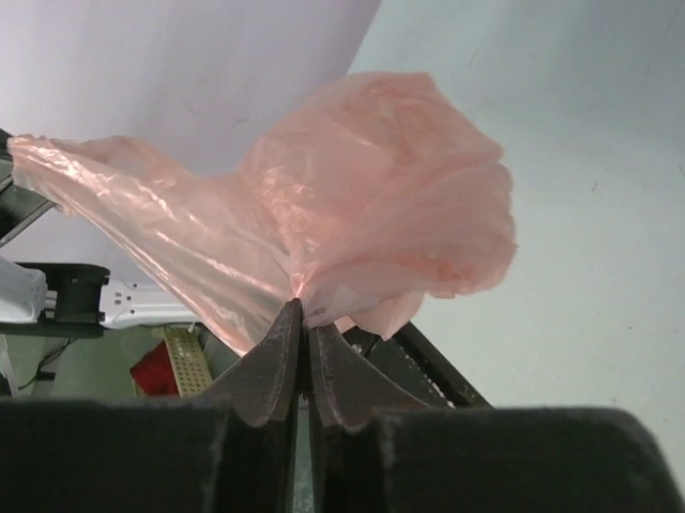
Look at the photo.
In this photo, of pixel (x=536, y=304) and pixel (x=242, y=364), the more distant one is pixel (x=536, y=304).
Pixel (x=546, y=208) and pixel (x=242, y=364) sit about 46.1 cm from each other.
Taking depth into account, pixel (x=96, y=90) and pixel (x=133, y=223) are 58.9 cm apart.
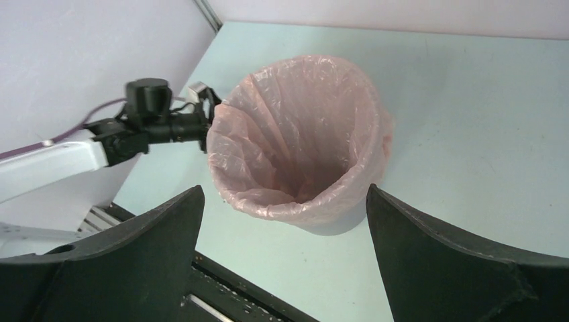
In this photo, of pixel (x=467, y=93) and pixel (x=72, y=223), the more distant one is pixel (x=72, y=223).
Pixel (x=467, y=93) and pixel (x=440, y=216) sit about 27.8 cm from each other.
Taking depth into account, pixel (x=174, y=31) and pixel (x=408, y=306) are 104.0 cm apart.
